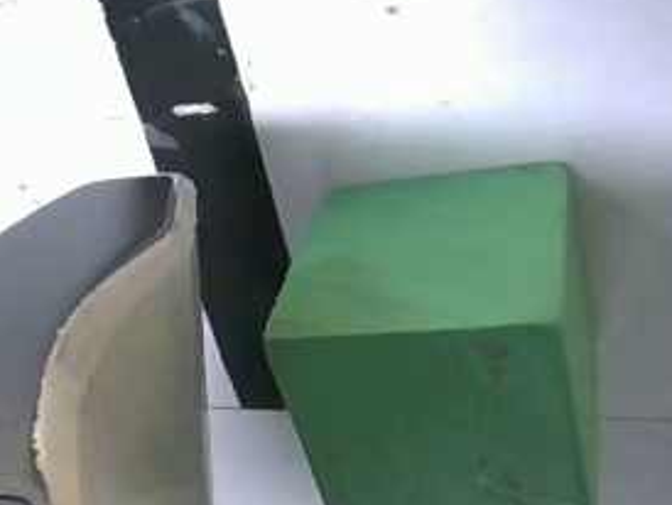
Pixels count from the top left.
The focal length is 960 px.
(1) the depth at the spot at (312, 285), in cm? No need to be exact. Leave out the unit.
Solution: 14
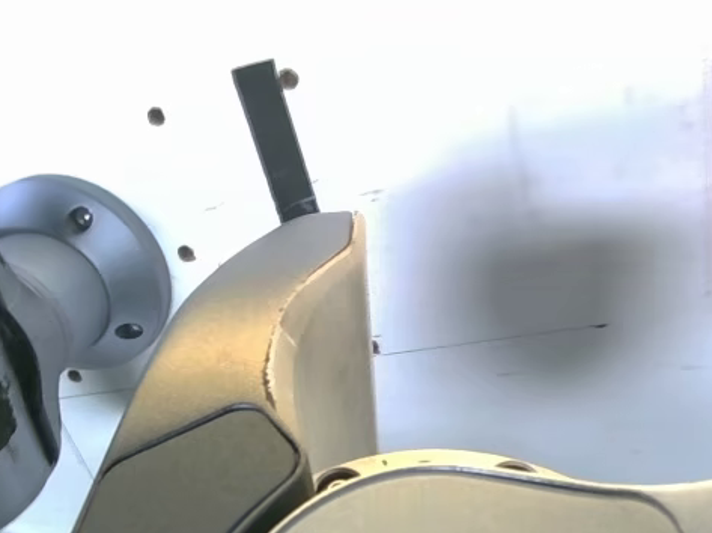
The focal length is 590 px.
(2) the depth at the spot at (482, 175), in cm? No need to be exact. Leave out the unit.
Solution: 26
